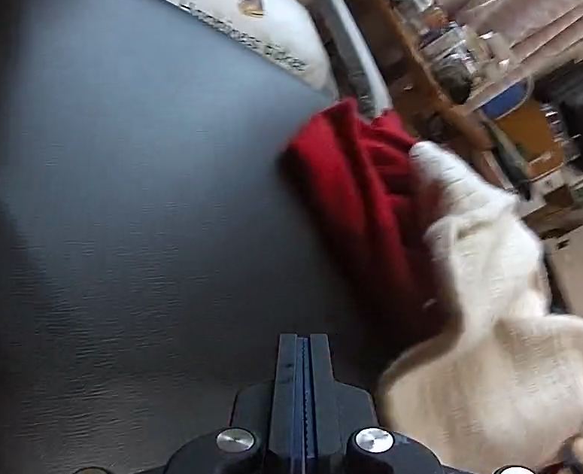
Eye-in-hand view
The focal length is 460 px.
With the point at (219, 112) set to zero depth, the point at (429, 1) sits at 87.4 centimeters.
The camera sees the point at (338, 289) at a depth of 39.3 centimeters.
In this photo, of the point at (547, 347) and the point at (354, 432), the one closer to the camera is the point at (354, 432).
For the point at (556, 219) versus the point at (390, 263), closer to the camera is the point at (390, 263).
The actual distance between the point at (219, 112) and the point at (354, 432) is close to 33.6 centimeters.
